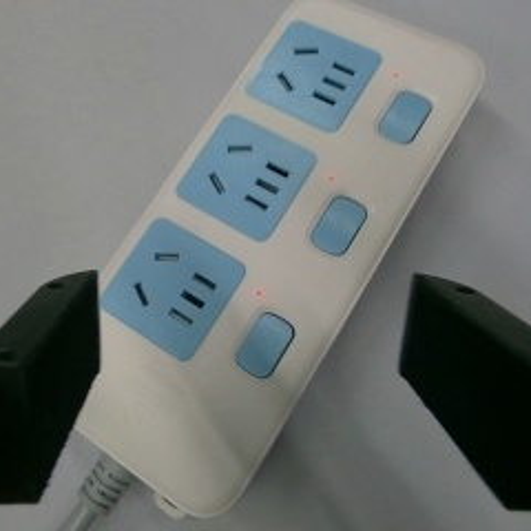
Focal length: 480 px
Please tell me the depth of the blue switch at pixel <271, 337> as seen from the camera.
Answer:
It's 137 millimeters away.
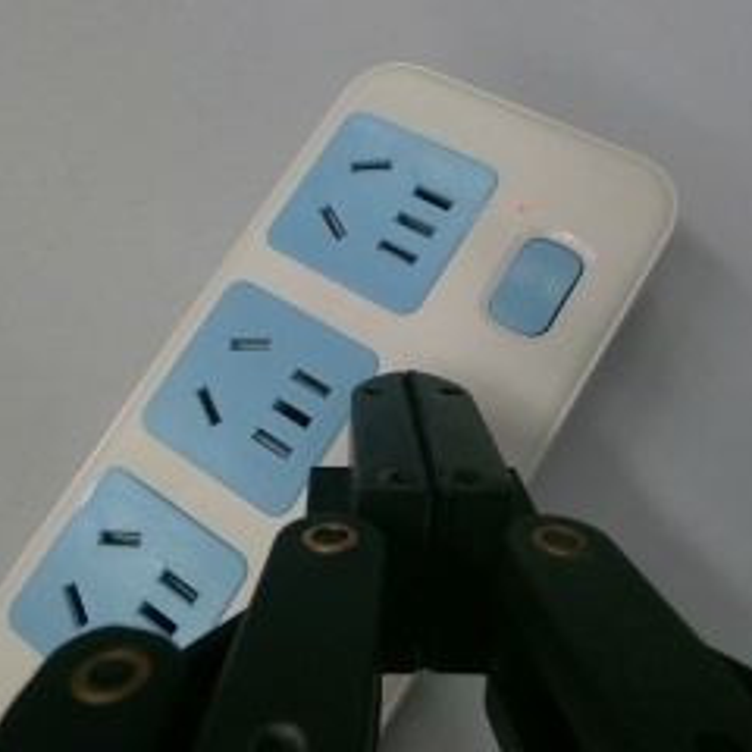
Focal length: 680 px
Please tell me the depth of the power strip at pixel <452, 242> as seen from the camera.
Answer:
It's 125 millimeters away.
